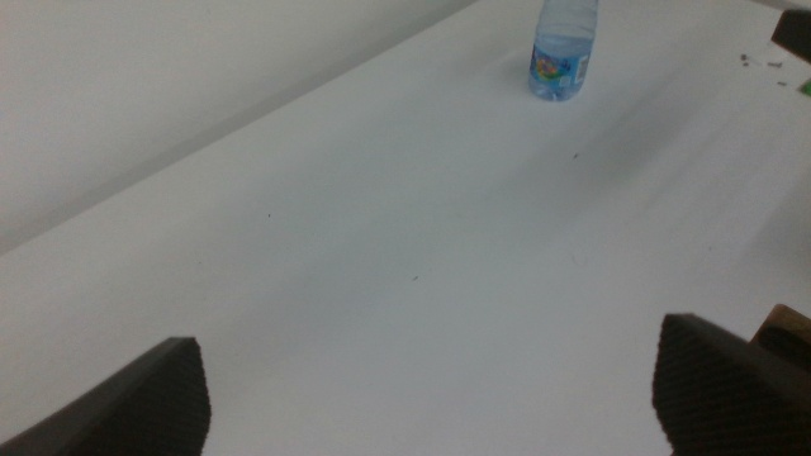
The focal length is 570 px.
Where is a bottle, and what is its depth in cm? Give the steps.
Pixel: (567, 20)
Edges: (535, 44), (590, 53)
Size in pixels = sqrt((590 - 535)^2 + (53 - 44)^2) = 56 px
Physical size: about 6.1 cm
Distance from the camera = focal length * physical size / size in pixels = 570 * 6.1 / 56 = 62.1 cm
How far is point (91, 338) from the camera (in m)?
0.484
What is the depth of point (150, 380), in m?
0.097
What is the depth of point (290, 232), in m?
0.546
